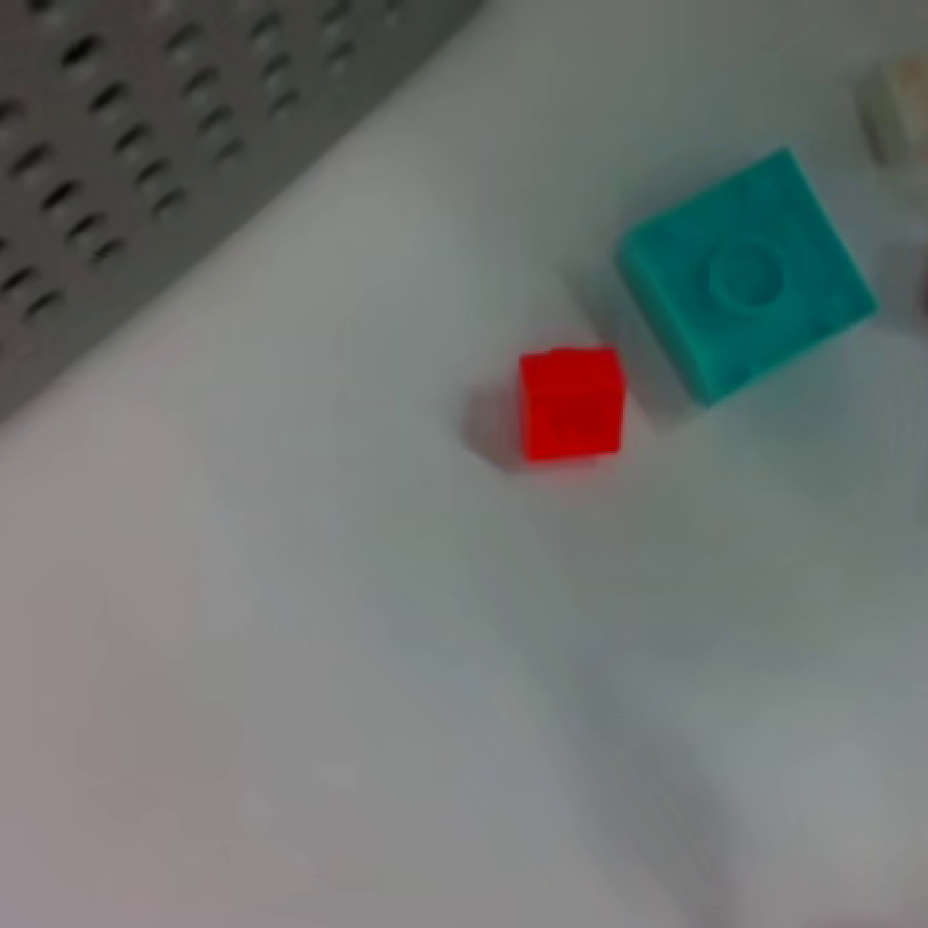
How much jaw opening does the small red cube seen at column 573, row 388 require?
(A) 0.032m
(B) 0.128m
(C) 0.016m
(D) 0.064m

C

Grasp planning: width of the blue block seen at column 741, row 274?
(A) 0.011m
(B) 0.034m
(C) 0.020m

B

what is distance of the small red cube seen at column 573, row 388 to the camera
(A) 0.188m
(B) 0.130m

A

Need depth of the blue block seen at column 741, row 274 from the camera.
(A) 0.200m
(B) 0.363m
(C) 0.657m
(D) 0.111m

A

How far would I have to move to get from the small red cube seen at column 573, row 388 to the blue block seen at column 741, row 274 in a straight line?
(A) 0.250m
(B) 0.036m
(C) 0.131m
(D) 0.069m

B

